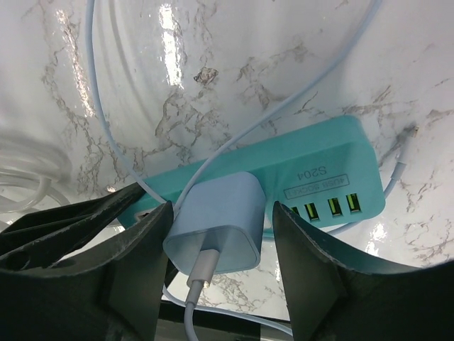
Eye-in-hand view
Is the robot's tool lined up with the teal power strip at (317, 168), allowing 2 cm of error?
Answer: no
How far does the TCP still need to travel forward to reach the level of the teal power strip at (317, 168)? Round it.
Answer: About 0.01 m, forward only.
